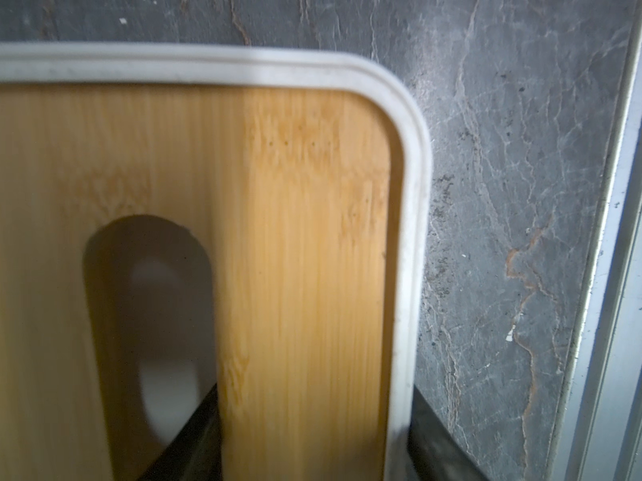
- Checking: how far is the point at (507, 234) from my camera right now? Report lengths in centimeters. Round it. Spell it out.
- Thirteen centimetres.
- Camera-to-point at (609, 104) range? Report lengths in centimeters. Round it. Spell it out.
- Twelve centimetres.
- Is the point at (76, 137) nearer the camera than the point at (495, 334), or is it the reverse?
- The point at (76, 137).
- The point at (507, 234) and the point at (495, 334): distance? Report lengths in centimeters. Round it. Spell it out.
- Five centimetres.
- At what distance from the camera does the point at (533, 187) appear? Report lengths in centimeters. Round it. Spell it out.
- Thirteen centimetres.
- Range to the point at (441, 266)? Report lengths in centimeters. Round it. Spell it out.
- Thirteen centimetres.
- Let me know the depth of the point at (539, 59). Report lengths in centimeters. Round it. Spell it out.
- Twelve centimetres.
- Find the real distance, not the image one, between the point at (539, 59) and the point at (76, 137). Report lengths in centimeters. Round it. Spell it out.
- Seventeen centimetres.
